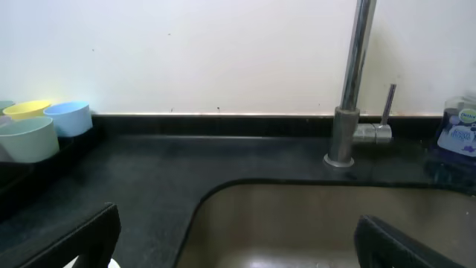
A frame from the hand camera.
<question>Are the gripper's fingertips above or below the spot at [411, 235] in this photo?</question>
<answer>above</answer>
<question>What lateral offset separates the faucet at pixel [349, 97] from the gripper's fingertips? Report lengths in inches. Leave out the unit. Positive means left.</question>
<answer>-5.3</answer>
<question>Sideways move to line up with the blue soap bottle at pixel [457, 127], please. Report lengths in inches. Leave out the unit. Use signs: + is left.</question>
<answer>-12.0</answer>
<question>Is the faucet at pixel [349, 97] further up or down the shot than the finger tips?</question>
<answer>up</answer>
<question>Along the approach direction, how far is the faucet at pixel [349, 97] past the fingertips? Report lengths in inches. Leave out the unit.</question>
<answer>9.7</answer>
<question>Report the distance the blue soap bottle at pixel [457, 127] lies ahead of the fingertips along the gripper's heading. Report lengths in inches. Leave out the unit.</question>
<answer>9.9</answer>
